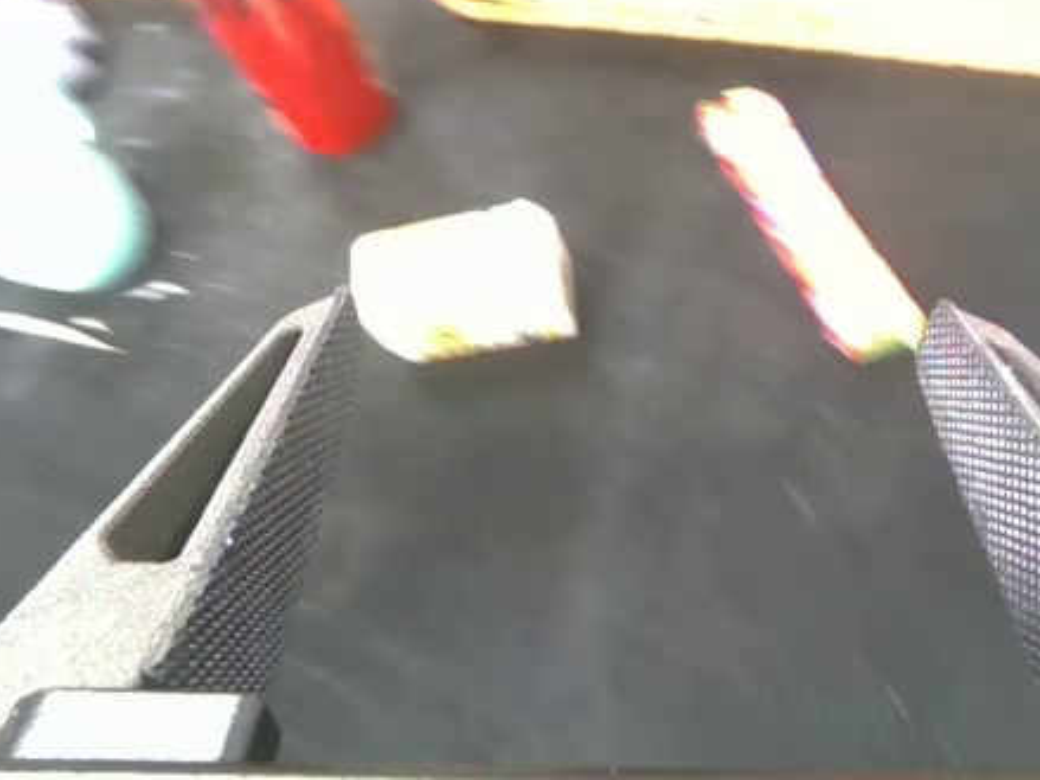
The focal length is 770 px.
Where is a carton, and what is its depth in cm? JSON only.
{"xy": [463, 283], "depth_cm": 30.9}
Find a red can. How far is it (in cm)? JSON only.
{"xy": [268, 34], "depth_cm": 32.5}
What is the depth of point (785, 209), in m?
0.32
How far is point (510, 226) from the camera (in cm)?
31.5
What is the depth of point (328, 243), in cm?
38.3
